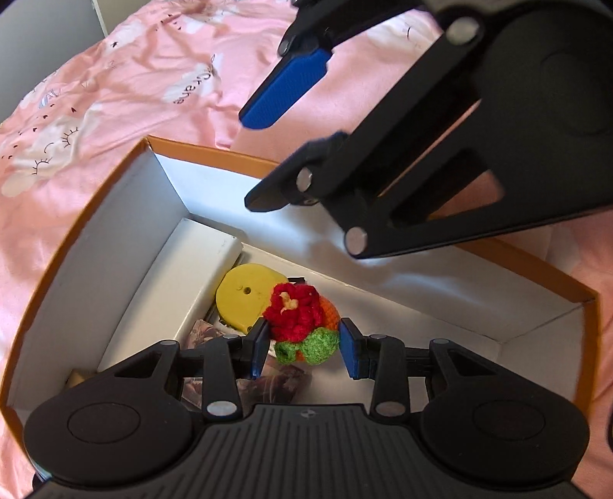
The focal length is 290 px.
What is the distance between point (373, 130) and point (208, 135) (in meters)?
0.295

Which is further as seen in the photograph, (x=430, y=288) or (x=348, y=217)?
(x=430, y=288)

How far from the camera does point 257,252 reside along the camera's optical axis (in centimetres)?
24.6

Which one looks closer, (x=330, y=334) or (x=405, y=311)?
(x=330, y=334)

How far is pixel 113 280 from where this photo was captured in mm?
178

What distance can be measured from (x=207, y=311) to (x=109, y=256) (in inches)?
3.39

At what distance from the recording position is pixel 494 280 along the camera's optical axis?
140 millimetres

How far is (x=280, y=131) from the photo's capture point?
0.211 metres

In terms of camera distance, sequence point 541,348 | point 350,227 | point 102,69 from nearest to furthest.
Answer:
1. point 350,227
2. point 541,348
3. point 102,69

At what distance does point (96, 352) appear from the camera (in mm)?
171

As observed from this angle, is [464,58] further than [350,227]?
No

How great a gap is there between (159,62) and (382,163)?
2.076ft

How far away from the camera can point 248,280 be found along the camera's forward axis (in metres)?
0.218

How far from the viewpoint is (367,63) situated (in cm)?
19.9

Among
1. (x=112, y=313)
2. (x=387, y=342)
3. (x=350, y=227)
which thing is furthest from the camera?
(x=112, y=313)

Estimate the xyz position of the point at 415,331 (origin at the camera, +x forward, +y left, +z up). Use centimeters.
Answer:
(20.9, -8.6, -6.4)

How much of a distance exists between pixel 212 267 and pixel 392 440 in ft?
0.627

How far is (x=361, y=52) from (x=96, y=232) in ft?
0.832

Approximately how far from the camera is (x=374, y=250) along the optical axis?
0.062 m

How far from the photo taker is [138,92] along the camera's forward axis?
390mm

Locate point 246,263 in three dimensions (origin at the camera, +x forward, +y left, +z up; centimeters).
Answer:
(24.1, 5.1, -1.1)

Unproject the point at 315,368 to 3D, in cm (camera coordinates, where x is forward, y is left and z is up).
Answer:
(20.1, -0.7, -8.8)

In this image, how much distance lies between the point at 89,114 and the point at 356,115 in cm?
47.0
